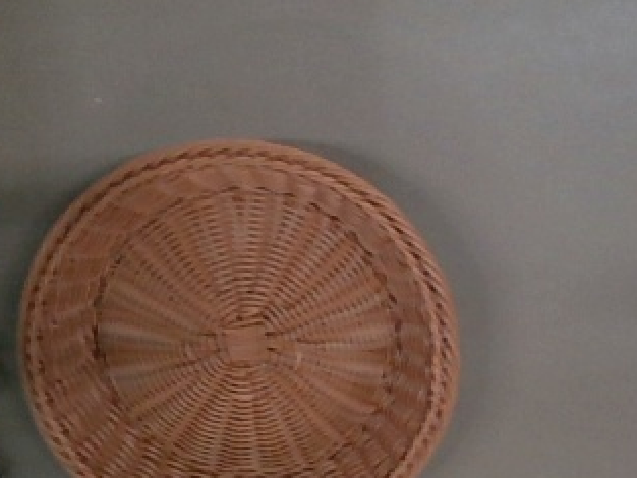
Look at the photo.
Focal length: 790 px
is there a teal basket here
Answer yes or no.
No
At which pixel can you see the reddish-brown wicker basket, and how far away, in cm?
(239, 344), 56.6 cm
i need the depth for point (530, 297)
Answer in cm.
56.4 cm from the camera.
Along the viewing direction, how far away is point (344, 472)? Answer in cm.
Estimated at 56.0 cm.
